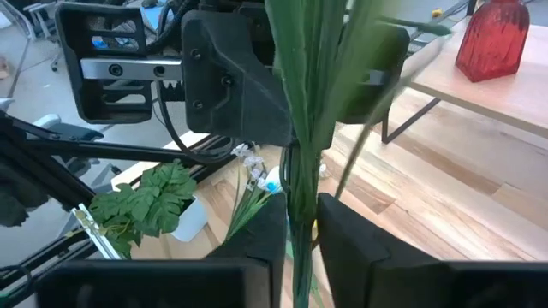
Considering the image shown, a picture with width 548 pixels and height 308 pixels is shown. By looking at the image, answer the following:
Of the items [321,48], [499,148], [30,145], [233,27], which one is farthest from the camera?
[499,148]

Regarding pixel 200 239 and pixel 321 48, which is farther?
pixel 200 239

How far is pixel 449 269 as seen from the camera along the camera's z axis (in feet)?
0.118

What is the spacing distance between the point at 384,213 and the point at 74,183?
49.0 cm

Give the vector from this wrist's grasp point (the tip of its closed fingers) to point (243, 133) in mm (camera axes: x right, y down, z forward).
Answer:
(-24, -28, 13)

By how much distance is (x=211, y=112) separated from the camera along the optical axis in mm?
140

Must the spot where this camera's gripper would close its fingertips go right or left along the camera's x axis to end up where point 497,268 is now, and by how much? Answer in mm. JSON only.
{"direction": "right", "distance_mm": 17}

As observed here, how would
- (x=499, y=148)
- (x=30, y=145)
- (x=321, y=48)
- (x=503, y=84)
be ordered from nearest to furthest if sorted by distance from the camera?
(x=321, y=48) < (x=503, y=84) < (x=30, y=145) < (x=499, y=148)

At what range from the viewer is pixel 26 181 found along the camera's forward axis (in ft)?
1.317

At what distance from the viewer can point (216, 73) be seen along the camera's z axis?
13.3cm

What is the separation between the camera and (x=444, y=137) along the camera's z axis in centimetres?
48.8

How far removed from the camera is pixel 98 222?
1.486 feet

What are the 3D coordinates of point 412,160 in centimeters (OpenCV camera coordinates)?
(23.4, 0.9, 47.3)

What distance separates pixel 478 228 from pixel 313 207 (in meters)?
0.381

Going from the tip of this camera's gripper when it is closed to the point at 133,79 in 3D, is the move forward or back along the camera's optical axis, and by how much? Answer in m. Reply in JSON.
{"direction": "forward", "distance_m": 0.035}

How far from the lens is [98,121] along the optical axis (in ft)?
0.484

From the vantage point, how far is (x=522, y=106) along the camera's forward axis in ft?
1.009

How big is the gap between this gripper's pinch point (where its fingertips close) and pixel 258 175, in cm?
37.4

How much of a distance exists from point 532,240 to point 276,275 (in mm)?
433

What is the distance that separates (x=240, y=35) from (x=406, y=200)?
0.388 m

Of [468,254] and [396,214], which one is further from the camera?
[396,214]

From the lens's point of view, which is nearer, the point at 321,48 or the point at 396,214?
the point at 321,48

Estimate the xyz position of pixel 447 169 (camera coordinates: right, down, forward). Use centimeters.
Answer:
(27.7, 2.3, 44.4)

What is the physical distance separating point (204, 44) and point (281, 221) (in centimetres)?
9.3

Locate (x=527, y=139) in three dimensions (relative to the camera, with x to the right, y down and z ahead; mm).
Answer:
(404, -25, 441)

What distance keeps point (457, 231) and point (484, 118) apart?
0.788 ft

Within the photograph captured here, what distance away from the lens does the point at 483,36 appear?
1.136 feet
